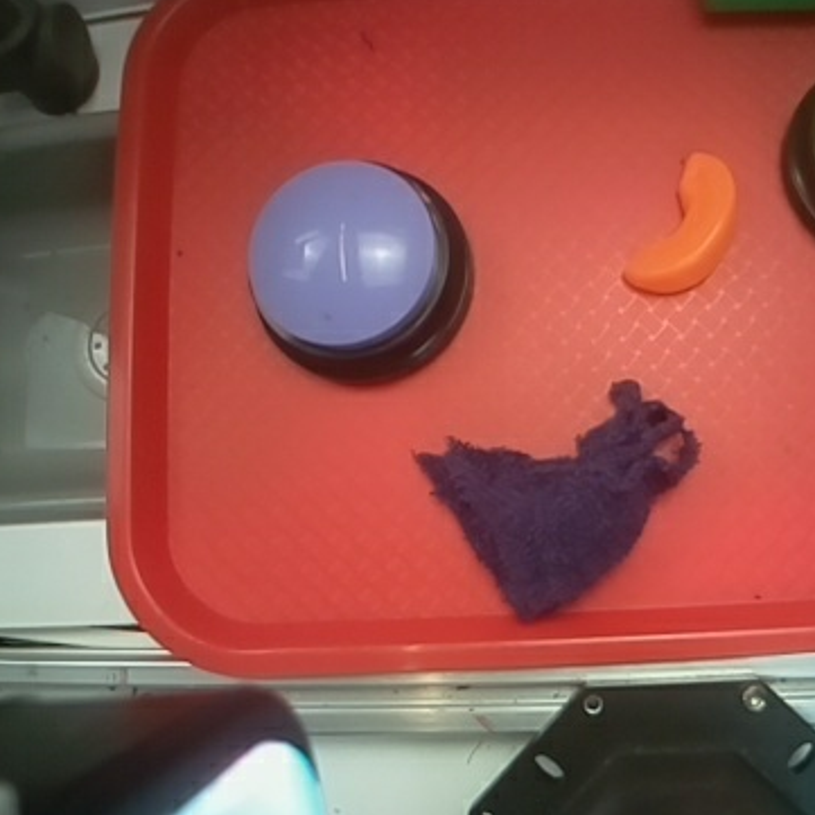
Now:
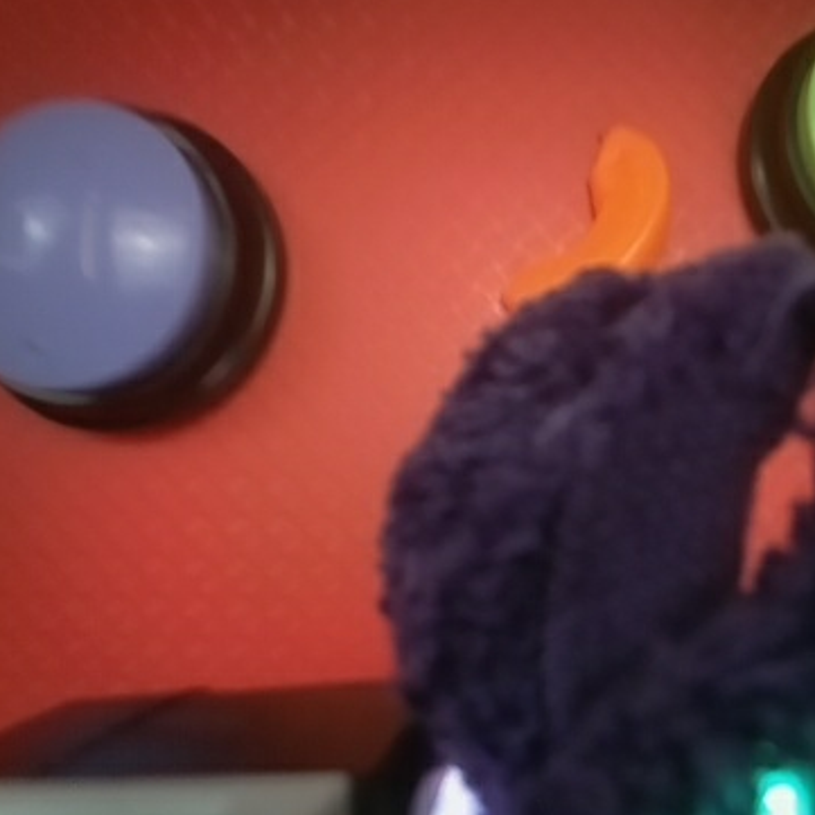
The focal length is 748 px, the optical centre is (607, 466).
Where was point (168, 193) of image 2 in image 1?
[405, 219]
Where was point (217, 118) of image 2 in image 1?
[419, 169]
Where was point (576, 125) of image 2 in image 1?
[666, 154]
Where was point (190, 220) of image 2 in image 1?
[424, 235]
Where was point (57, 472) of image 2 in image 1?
[321, 416]
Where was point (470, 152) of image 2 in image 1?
[594, 179]
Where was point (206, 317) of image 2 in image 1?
[433, 297]
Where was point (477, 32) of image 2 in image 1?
[592, 97]
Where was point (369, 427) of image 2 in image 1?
[537, 371]
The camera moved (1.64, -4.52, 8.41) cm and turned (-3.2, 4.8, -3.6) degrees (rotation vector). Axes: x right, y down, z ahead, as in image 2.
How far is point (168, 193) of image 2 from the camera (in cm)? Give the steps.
In image 1: (405, 219)
Lens distortion: too large to triangulate
Depth by eye ≈ 17.0 cm
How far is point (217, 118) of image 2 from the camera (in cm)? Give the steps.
In image 1: (419, 169)
Lens distortion: too large to triangulate
Depth by eye ≈ 20.0 cm
